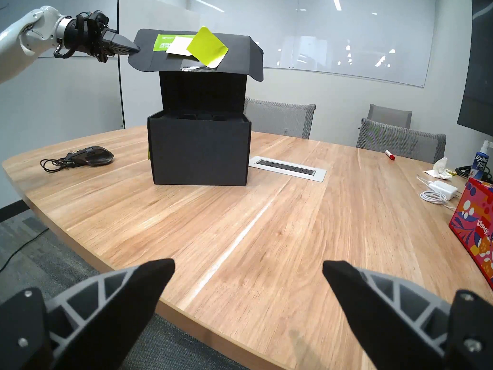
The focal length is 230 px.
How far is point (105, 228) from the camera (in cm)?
37.1
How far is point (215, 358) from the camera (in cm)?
88.8
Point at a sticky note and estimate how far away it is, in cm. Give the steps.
Pixel: (205, 46)
Edge pixels: (194, 36), (221, 59)
Size in the image = sqrt((221 - 194)^2 + (59 - 36)^2) = 35 px
Actual size: about 7.6 cm
Depth = focal length * actual size / size in the image = 230 * 7.6 / 35 = 49.9 cm
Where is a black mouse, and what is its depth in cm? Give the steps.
Pixel: (92, 155)
Edge pixels: (67, 159), (113, 154)
Size in the image = sqrt((113 - 67)^2 + (159 - 154)^2) = 46 px
Actual size: about 13.1 cm
Depth = focal length * actual size / size in the image = 230 * 13.1 / 46 = 65.5 cm
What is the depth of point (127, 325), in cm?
7.5
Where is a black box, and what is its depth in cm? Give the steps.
Pixel: (199, 137)
Edge pixels: (193, 184), (195, 60)
Size in the image = sqrt((195 - 193)^2 + (184 - 60)^2) = 124 px
Actual size: about 28.0 cm
Depth = focal length * actual size / size in the image = 230 * 28.0 / 124 = 51.9 cm
